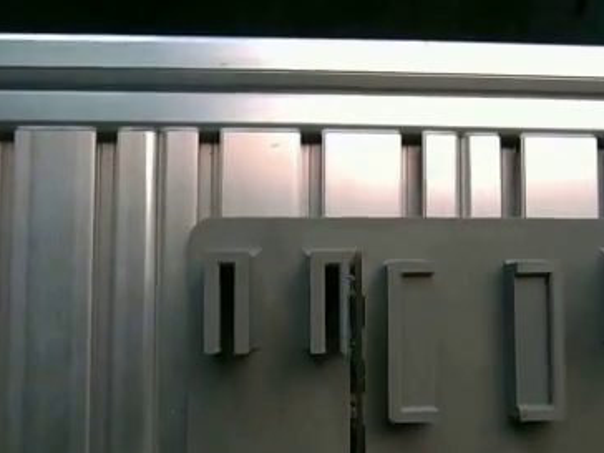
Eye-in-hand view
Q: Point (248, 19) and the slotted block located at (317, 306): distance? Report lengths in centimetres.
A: ~94.9 cm
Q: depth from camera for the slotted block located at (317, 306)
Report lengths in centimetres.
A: ~22.5 cm
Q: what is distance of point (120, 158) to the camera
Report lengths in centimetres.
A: ~25.6 cm
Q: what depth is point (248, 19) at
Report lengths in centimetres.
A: ~109.7 cm
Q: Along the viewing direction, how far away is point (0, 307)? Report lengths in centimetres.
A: ~24.7 cm
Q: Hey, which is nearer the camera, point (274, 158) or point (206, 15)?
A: point (274, 158)
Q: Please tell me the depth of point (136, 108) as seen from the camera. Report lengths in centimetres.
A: ~25.8 cm
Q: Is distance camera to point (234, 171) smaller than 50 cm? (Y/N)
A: Y
